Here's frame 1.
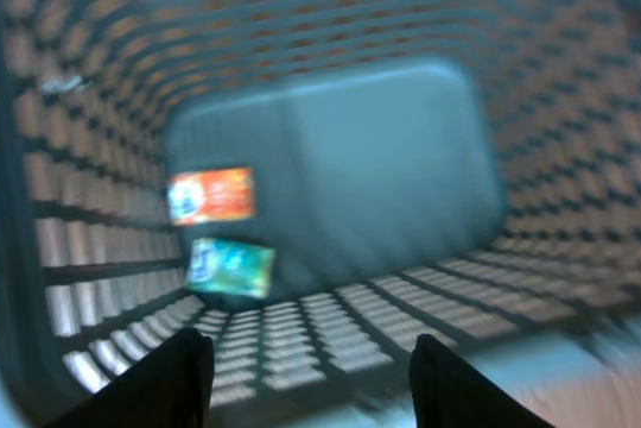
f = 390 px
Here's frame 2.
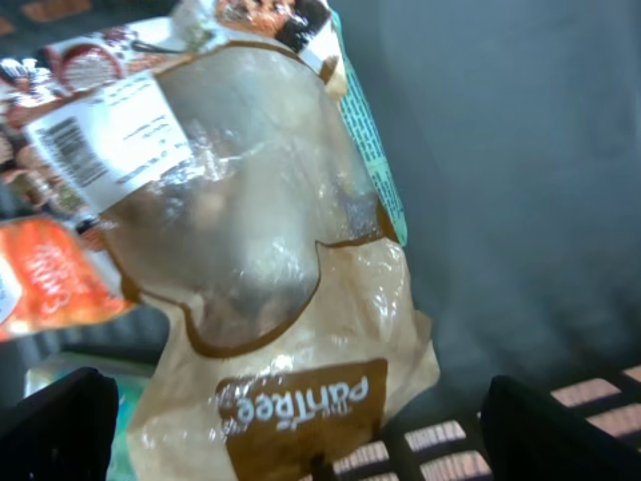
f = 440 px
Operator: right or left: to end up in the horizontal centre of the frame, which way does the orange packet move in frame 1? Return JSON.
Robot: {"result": "right"}
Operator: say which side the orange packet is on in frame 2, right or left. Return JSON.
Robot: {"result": "left"}
